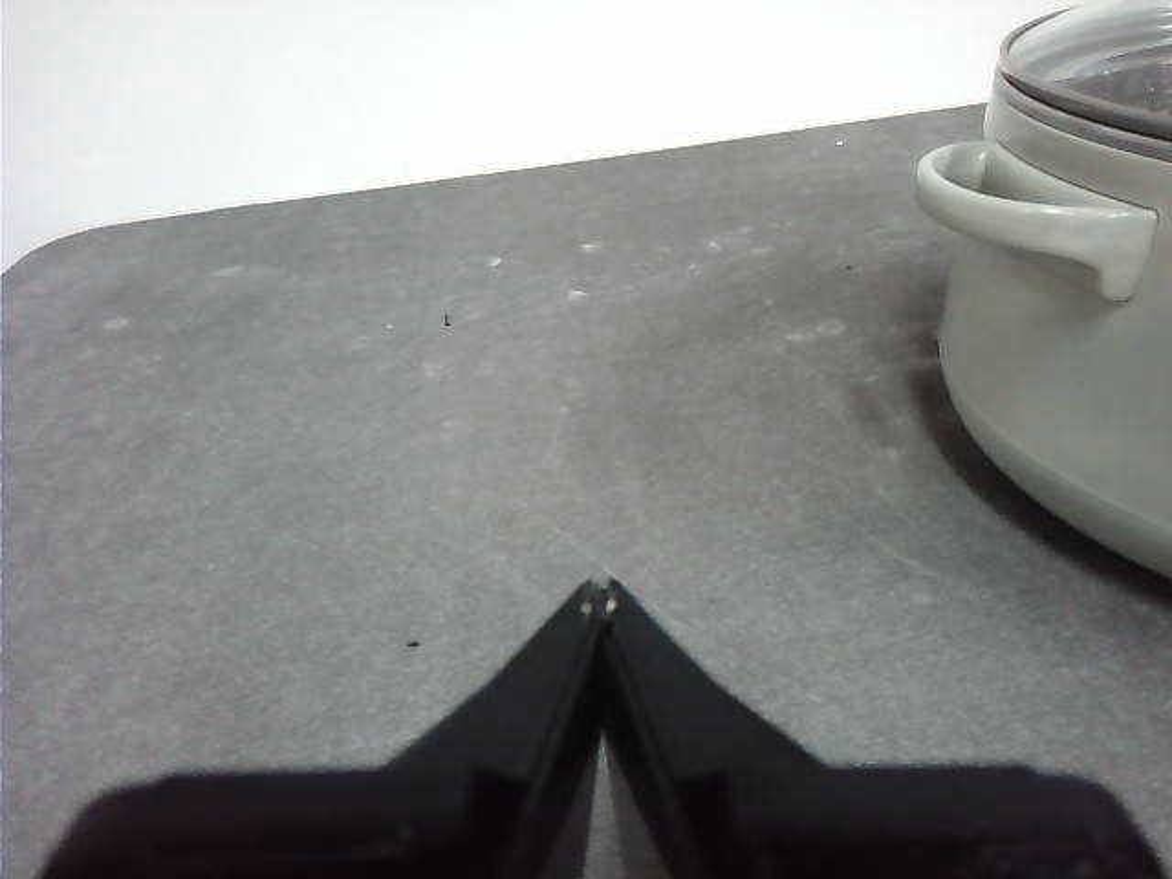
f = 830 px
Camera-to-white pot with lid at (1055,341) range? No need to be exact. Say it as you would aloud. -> two hundred forty-two millimetres
